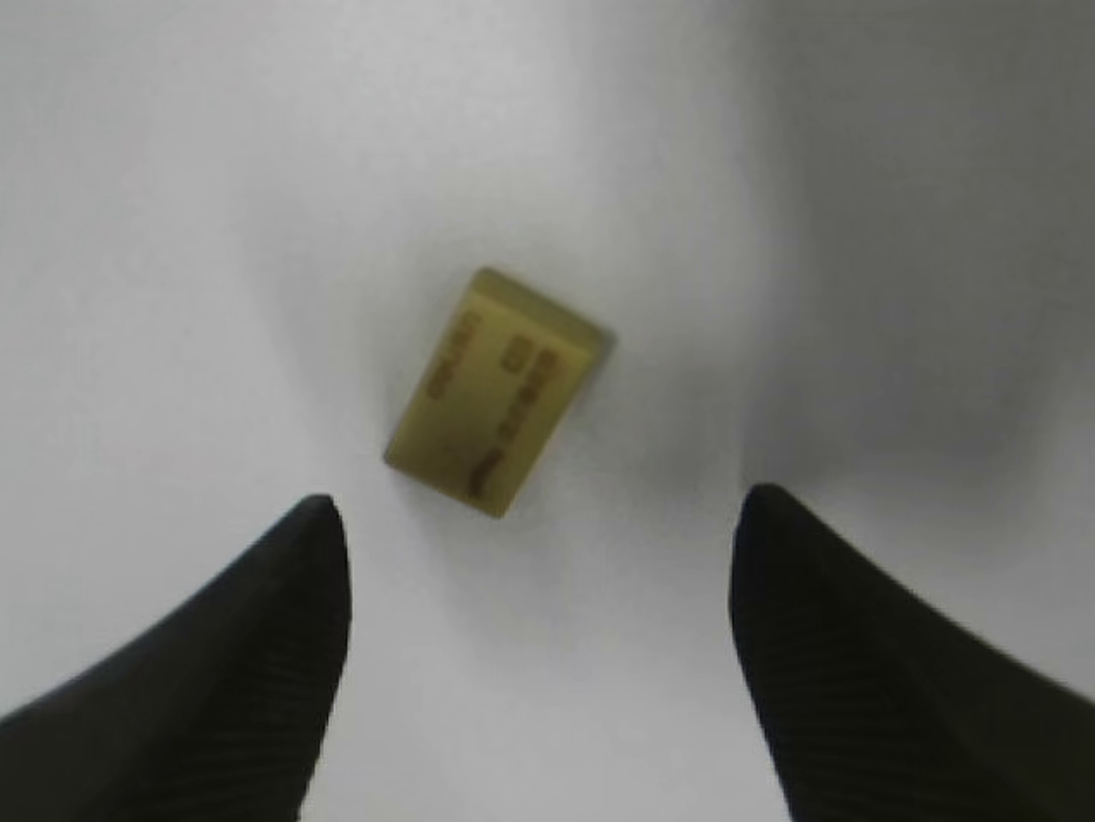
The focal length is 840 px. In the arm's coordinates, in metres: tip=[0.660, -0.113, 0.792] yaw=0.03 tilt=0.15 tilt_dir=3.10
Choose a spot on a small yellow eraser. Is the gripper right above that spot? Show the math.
Small yellow eraser: at (498, 387)
Where the gripper would land: (550, 523)
Gap right in the picture ≈ -0.007 m
Gap up in the picture ≈ 0.024 m
Picture right, in the arm's axes = (cos(yaw), sin(yaw)) = (cos(0.03), sin(0.03)) = (1.000, 0.030)
Picture up, in the arm's axes = (-sin(yaw), cos(yaw)) = (-0.030, 1.000)
Move = gap right · picture right + gap up · picture up = -0.007 · (1.000, 0.030) + 0.024 · (-0.030, 1.000) = (-0.008, 0.024) m
Goal = tip + move = (0.660, -0.113) + (-0.008, 0.024) = (0.652, -0.089) m
Length of the move = √((-0.008)² + 0.024²) = 0.025 m
Lined up (within 0.02 m)? 0.025 ≥ 0.02, so no
